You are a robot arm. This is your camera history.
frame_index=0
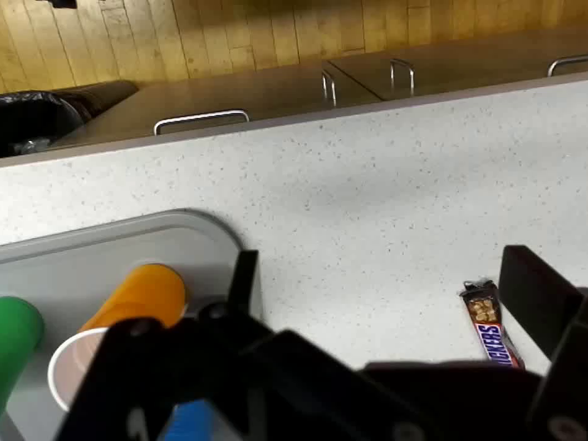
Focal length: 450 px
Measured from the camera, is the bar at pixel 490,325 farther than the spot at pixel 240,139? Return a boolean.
True
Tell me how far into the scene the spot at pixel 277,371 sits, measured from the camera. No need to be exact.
9 cm
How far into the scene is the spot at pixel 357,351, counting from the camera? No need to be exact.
48 cm
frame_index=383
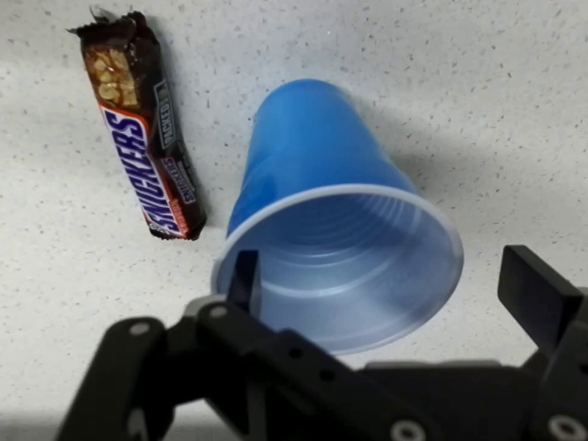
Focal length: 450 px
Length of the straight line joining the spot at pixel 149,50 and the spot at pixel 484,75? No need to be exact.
17 cm
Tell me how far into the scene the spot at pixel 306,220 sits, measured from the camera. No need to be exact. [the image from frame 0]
41 cm
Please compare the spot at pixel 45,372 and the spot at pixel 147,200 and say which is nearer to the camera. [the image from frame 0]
The spot at pixel 147,200
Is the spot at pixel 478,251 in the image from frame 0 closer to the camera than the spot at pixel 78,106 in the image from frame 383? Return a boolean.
False
